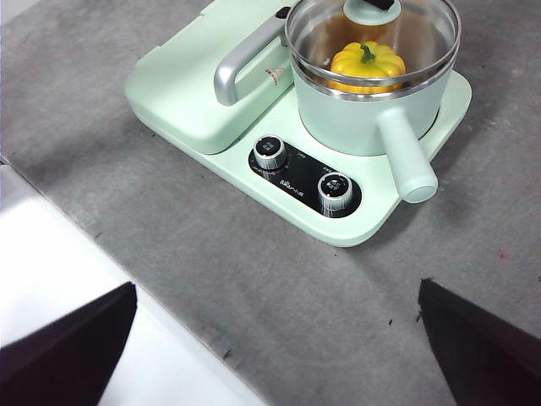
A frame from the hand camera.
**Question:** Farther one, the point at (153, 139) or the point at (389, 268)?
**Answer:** the point at (153, 139)

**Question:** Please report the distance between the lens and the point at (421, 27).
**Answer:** approx. 37.5 centimeters

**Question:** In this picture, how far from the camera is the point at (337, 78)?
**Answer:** approx. 33.0 centimeters

